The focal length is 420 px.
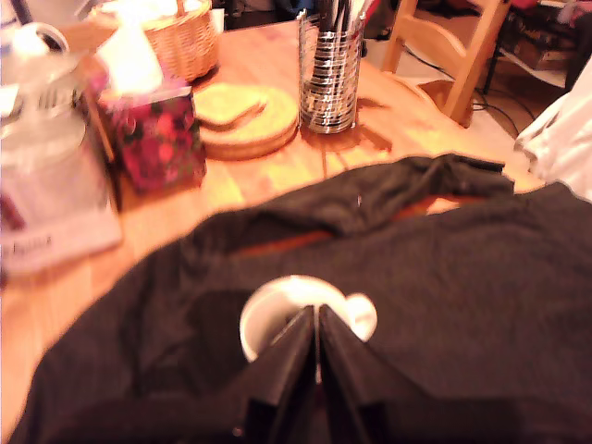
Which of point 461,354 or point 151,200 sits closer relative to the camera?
point 461,354

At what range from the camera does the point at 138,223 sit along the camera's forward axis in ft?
1.723

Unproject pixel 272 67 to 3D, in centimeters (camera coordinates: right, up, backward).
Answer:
(-5.9, 35.6, -94.0)

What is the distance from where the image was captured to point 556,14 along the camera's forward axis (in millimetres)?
1770

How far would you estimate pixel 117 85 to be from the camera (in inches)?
20.88

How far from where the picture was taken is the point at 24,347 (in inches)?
15.77

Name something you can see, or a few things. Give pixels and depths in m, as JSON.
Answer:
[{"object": "desk", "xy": [277, 177], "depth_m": 0.581}]

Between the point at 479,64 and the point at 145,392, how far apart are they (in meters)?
0.762

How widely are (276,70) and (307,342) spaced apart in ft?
2.943

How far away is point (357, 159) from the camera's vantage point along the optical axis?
603 millimetres

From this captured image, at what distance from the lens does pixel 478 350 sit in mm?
360

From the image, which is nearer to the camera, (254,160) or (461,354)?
(461,354)

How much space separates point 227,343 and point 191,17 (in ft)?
2.243

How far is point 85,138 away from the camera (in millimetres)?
465

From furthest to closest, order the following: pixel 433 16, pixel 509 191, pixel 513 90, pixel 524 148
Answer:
pixel 433 16 > pixel 513 90 > pixel 524 148 > pixel 509 191

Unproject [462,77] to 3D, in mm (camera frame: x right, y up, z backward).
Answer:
(310, 282, -798)

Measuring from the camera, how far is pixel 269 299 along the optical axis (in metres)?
0.326

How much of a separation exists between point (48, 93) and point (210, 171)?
22.3cm
